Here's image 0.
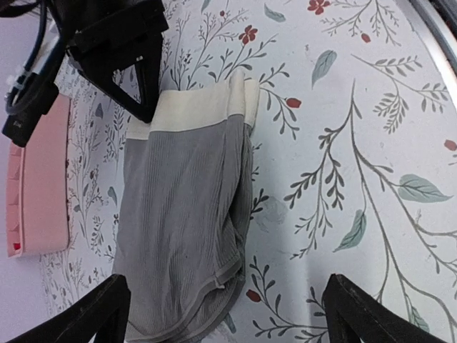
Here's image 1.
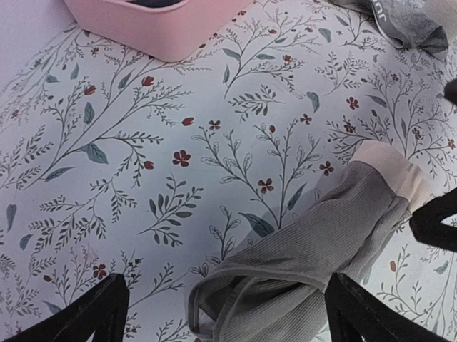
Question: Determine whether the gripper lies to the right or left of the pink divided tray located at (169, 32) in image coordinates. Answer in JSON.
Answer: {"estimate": "right"}

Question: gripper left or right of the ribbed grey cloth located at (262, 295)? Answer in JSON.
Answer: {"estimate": "left"}

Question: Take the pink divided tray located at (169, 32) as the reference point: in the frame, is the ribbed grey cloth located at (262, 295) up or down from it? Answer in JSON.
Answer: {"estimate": "down"}

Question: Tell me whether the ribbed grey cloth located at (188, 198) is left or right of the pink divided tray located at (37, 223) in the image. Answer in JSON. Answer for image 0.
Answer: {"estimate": "right"}

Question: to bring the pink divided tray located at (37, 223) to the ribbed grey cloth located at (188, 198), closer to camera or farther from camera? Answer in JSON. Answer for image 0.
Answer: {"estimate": "closer"}

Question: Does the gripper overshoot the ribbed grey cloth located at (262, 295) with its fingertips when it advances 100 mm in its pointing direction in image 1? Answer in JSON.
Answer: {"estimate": true}

